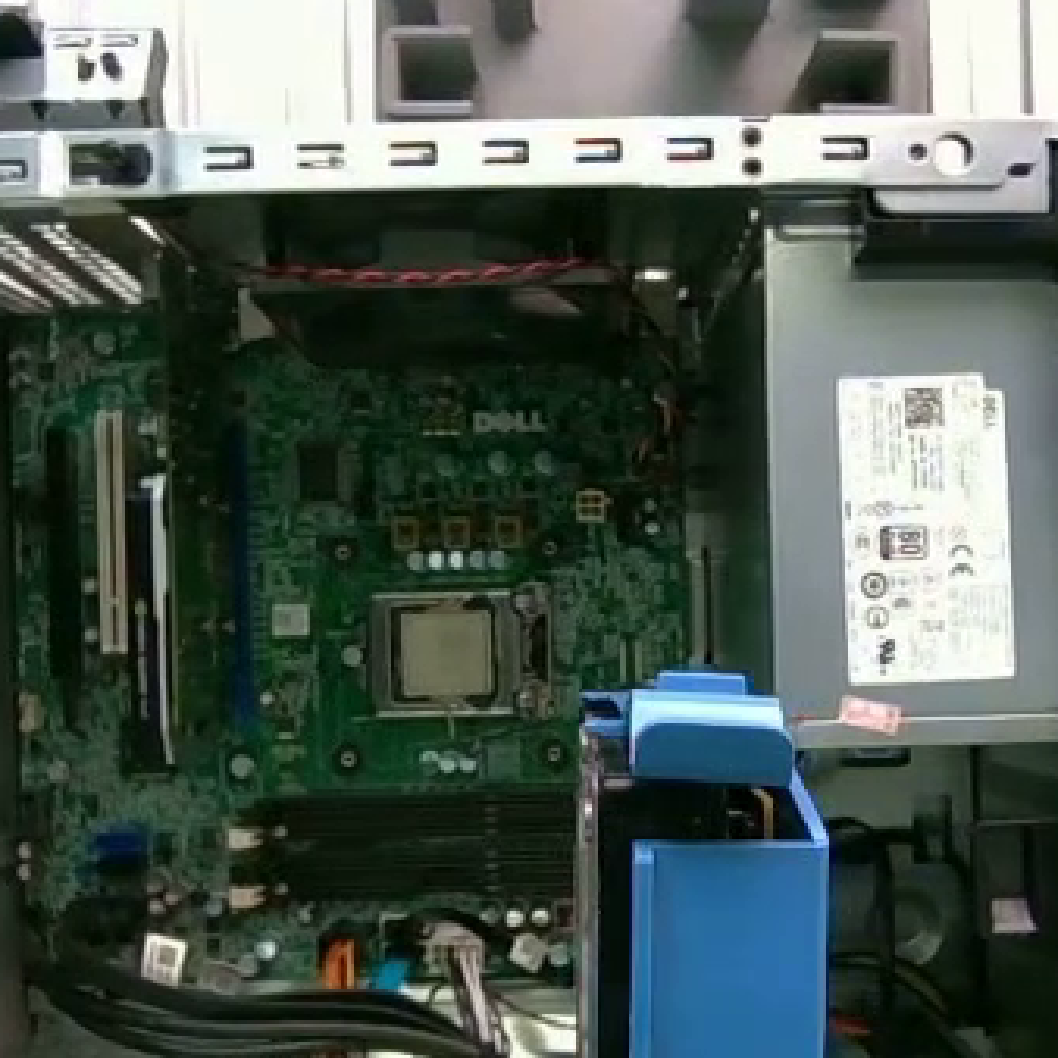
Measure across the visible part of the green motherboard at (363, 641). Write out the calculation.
Physical size ≈ 24.3 cm
Edges: (16, 648), (686, 636)
Size in pixels = sqrt((686 - 16)^2 + (648 - 636)^2) = 670 px
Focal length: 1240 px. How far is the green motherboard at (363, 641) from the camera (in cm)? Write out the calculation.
Depth = focal length * physical size / size in pixels = 1240 * 24.3 / 670 = 45.0 cm
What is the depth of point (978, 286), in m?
0.315
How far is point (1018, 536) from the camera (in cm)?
31.4
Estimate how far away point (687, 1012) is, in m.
0.121
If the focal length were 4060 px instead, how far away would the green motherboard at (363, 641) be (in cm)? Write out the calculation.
Depth = focal length * physical size / size in pixels = 4060 * 24.3 / 670 = 147.3 cm
